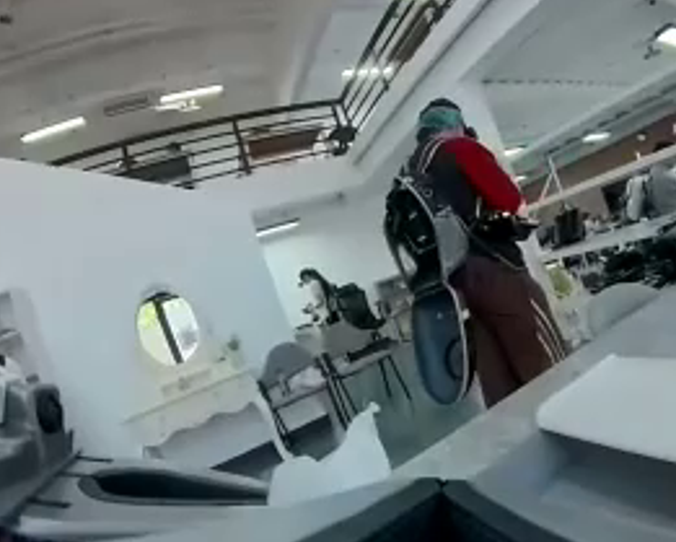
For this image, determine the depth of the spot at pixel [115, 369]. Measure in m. Around 2.852m.
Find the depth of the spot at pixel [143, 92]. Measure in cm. Approximately 643.6cm.
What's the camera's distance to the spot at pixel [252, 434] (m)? Roughly 2.971m from the viewpoint.
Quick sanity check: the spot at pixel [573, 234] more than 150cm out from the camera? yes
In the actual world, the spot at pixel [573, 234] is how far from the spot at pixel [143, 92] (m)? Around 6.992m, point to point.
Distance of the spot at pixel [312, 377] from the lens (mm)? Around 3104mm.
